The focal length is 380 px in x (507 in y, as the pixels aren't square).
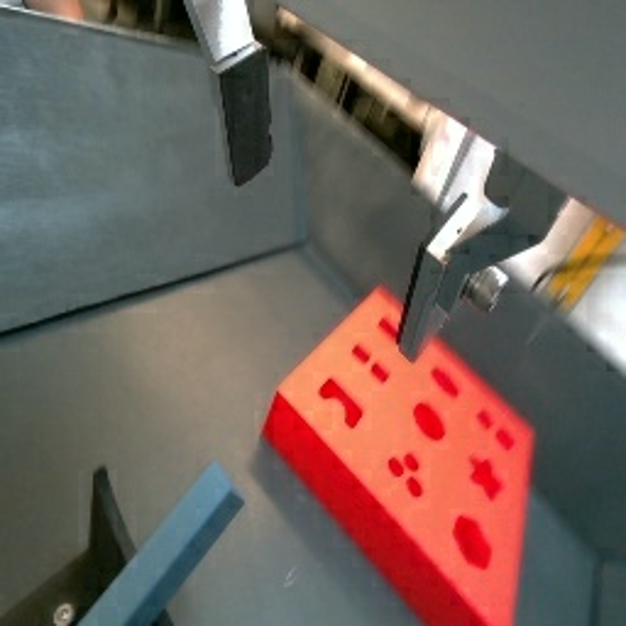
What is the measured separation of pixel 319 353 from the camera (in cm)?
38.8

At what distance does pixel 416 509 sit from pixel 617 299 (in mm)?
349

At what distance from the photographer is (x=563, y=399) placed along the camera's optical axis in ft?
1.48

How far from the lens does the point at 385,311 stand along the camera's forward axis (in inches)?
19.14

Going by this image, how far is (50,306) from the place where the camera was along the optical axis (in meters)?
0.34

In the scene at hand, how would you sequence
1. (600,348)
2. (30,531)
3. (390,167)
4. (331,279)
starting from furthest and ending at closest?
1. (331,279)
2. (390,167)
3. (600,348)
4. (30,531)

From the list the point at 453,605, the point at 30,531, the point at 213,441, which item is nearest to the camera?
the point at 30,531

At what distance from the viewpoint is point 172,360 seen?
37.5 centimetres

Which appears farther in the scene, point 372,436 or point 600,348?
point 600,348

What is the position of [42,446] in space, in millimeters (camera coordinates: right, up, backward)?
(-196, -75, -281)

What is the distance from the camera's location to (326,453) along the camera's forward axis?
0.33m

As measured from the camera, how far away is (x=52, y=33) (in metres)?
0.36

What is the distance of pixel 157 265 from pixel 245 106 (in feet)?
1.01

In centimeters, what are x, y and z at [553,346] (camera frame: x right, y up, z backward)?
(29.8, -3.0, -45.5)

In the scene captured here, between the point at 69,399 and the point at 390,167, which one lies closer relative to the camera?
the point at 69,399

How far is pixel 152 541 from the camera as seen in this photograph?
17.4cm

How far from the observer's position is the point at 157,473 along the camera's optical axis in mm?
304

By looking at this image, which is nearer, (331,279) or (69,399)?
(69,399)

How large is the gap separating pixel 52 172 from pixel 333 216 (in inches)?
14.51

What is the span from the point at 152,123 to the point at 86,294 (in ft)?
0.54

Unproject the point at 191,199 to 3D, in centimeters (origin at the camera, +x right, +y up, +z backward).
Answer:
(-13.8, 10.3, -46.0)

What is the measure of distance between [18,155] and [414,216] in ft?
1.47

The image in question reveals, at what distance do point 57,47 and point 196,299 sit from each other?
22.5 cm
